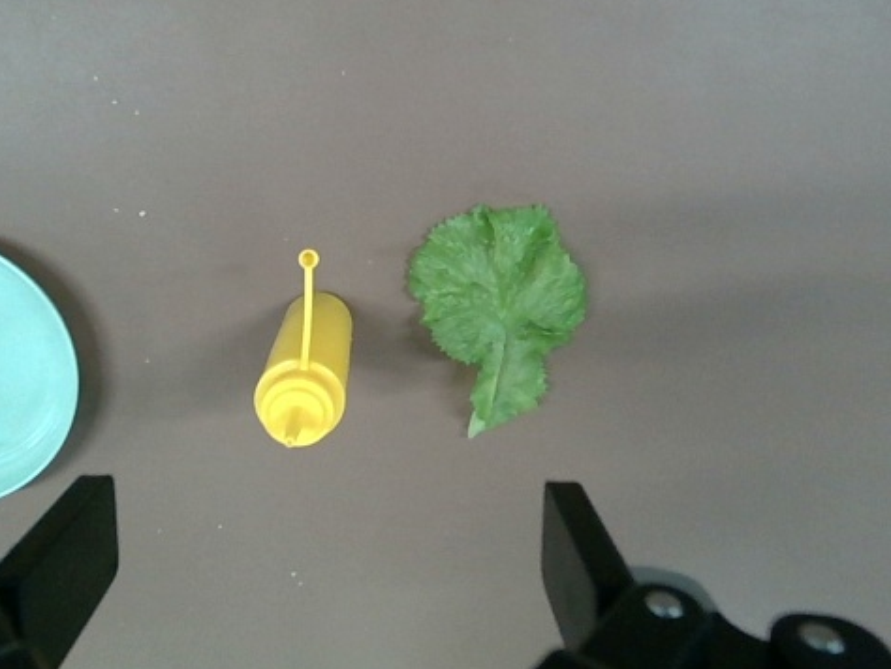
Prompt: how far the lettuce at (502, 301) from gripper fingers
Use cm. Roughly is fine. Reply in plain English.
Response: Measured at the fingertips, my distance to the lettuce at (502, 301) is 35 centimetres.

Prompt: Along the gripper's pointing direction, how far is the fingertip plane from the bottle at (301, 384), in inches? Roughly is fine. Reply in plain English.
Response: Moving straight along its axis, the tool tip reaches the level of the bottle at (301, 384) after 8 inches.

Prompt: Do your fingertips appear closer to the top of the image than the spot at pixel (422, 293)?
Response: No.

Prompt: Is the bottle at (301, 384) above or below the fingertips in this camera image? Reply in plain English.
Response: The bottle at (301, 384) appears above the fingertips in the camera image.

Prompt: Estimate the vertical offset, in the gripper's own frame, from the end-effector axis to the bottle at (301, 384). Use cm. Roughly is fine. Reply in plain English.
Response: The gripper's vertical error to the bottle at (301, 384), expressed in its own frame, is 4 centimetres down.

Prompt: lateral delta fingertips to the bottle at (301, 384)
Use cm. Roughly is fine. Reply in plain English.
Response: The horizontal offset in the image from the tool tip to the bottle at (301, 384) is 3 centimetres left.

